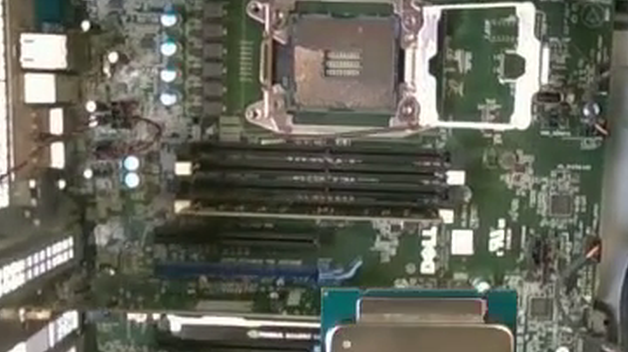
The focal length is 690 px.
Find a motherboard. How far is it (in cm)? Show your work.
Position in the image: (346, 86)
Endpoints: (69, 161), (600, 173)
Span in the image = √((600 − 69)² + (173 − 161)²) = 531 px
Real span ≈ 28.8 cm
Depth = focal length × real span / span in the image = 690 × 28.8 / 531 = 37.4 cm
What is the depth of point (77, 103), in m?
0.368
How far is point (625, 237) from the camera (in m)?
0.395
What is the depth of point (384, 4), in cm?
36.5
